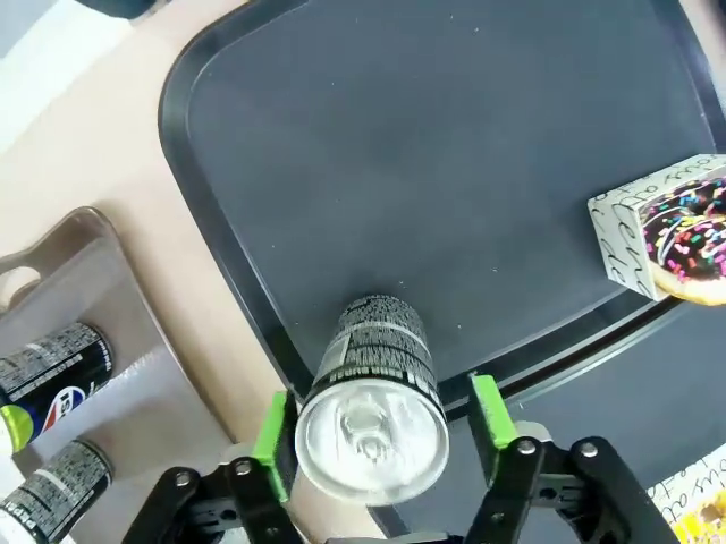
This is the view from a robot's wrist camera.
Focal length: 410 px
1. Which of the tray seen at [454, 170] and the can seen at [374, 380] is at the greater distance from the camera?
The tray, I'd say.
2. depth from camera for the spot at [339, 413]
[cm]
Looks like 12.9 cm.
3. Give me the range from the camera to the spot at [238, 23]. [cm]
That's 20.2 cm.
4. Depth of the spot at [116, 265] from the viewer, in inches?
Approximately 9.5 in.
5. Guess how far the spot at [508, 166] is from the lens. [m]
I'd say 0.216 m.
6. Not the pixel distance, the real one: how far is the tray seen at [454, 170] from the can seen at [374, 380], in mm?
Best guess: 138 mm.
